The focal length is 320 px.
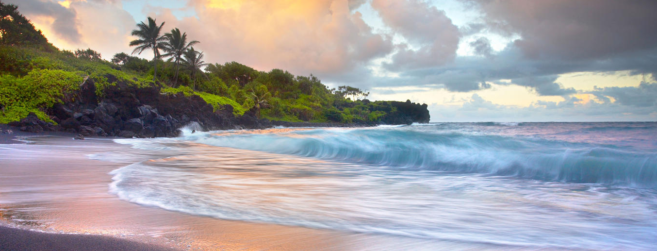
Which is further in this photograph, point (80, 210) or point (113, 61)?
point (113, 61)

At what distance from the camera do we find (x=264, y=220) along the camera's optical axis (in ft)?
8.81

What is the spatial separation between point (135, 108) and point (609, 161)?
2107 cm

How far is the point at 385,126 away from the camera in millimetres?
69712

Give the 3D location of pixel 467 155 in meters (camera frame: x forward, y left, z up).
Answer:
(8.39, -3.66, -0.79)

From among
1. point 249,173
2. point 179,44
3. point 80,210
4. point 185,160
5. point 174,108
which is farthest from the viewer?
point 179,44

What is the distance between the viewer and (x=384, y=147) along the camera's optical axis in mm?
10594

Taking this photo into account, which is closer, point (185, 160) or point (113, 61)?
point (185, 160)

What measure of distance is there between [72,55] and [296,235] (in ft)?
127

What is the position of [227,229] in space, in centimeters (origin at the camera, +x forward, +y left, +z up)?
(234, 75, -77)

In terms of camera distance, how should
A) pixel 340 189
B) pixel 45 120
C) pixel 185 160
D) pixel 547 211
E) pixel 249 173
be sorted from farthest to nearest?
pixel 45 120, pixel 185 160, pixel 249 173, pixel 340 189, pixel 547 211

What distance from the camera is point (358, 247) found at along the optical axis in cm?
217

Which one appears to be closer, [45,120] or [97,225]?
[97,225]

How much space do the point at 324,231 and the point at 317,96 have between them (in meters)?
68.1

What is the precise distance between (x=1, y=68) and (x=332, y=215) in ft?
74.8

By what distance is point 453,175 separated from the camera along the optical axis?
6.52 metres

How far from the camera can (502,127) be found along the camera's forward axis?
24.5 meters

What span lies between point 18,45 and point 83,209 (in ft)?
121

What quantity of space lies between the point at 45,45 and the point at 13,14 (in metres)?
5.67

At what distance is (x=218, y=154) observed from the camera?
9599mm

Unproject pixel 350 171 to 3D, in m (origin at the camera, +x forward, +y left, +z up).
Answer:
(6.91, -0.48, -1.00)

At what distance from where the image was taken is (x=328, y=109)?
2572 inches

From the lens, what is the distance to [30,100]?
15.1 m
